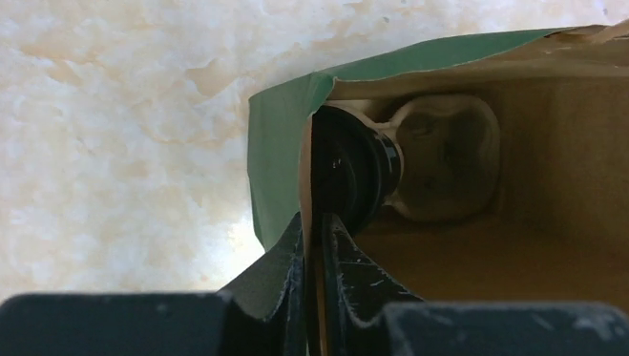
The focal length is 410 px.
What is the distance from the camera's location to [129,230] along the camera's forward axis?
1.146 ft

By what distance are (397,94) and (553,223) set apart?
156 millimetres

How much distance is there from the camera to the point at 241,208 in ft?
1.202

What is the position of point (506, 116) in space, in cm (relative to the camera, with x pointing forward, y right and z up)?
(34.1, 16.0, 5.1)

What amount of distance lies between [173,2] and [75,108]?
11.6 centimetres

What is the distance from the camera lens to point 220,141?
0.356 metres

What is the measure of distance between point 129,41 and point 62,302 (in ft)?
1.133

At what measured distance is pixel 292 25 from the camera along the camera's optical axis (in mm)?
355

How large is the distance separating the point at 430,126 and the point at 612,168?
0.493ft

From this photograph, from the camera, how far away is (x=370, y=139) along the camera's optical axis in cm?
23.8

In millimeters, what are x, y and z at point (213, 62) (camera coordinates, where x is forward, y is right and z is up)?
(345, -85, 98)

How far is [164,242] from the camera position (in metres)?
0.357

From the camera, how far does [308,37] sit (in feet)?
1.178

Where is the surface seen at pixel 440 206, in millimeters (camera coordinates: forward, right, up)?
(370, 113, -25)

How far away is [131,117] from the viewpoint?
13.31 inches

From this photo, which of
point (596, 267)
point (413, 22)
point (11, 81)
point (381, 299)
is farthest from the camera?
point (413, 22)

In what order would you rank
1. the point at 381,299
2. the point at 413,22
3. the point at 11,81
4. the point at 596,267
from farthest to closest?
the point at 413,22 → the point at 11,81 → the point at 596,267 → the point at 381,299

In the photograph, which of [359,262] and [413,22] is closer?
[359,262]

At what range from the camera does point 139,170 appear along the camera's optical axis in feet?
1.131

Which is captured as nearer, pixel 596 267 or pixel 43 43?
pixel 596 267

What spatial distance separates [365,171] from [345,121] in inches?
1.21

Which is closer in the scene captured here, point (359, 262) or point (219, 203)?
point (359, 262)

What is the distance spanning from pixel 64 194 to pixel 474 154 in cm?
35.0
